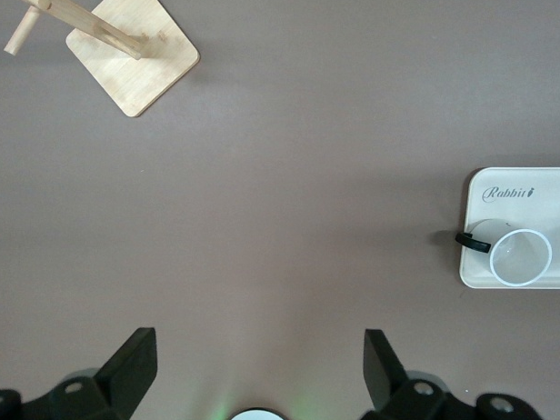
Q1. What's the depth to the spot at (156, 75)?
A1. About 0.58 m.

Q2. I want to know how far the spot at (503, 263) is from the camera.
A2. About 0.61 m.

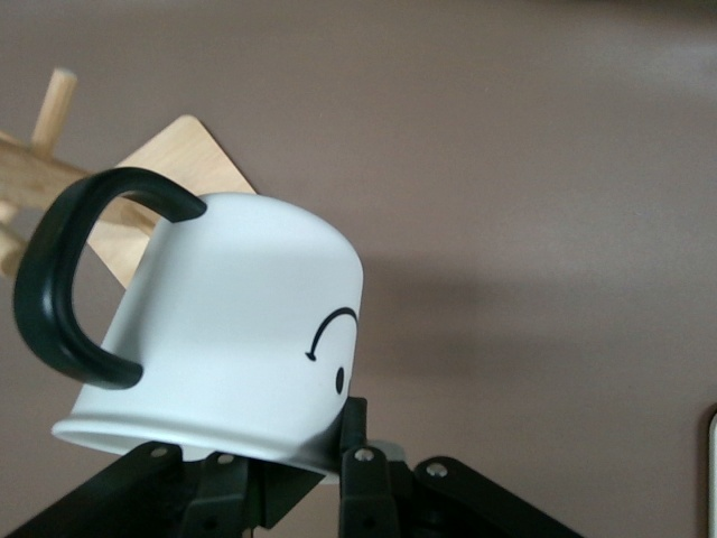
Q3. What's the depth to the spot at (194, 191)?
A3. About 0.43 m.

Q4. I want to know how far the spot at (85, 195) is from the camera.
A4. About 0.10 m.

